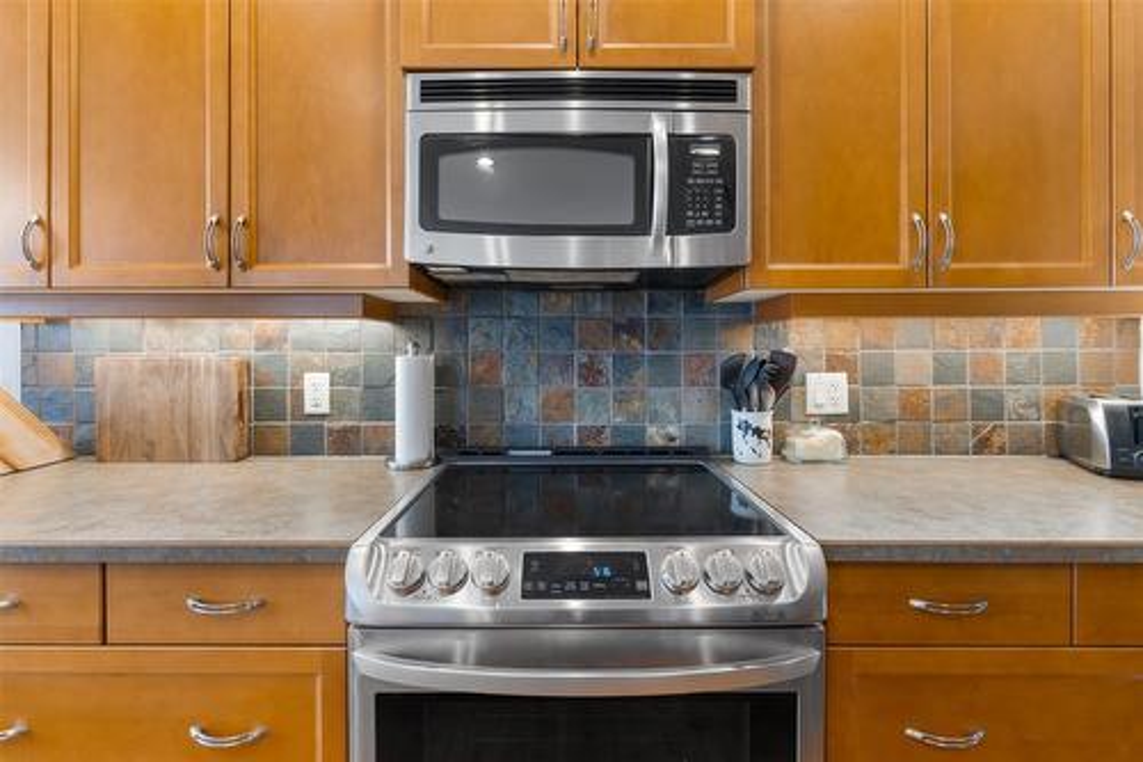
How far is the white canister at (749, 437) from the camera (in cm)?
168.9
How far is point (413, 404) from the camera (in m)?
1.66
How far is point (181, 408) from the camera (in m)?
1.72
